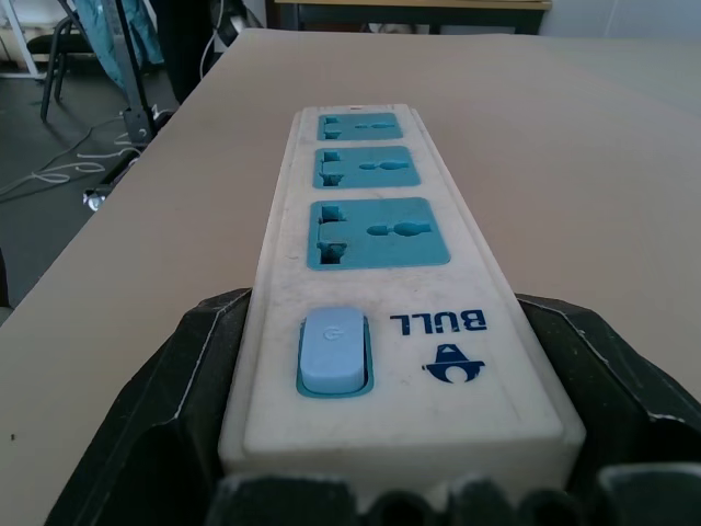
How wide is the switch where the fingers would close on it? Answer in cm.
1.0 cm.
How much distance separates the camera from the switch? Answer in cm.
7.0 cm.
